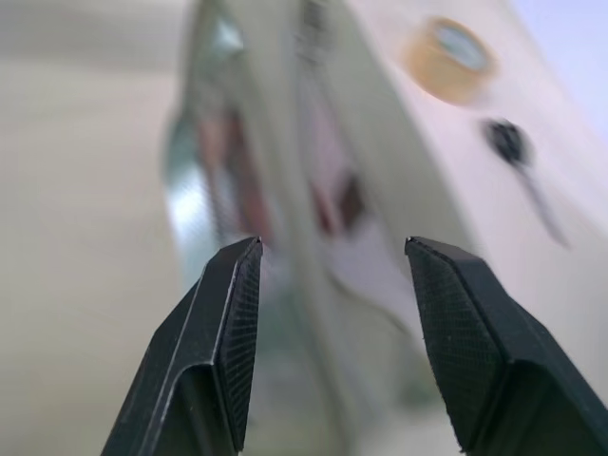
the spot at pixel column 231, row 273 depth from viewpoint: 7.9 cm
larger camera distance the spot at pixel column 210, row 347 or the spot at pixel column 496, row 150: the spot at pixel column 496, row 150
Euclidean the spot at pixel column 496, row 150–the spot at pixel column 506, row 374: 46.8 cm
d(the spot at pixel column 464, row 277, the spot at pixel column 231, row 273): 4.7 cm
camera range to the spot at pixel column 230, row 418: 6.6 cm
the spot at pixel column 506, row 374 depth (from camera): 5.8 cm
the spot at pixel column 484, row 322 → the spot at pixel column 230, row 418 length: 4.7 cm
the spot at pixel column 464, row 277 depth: 7.3 cm
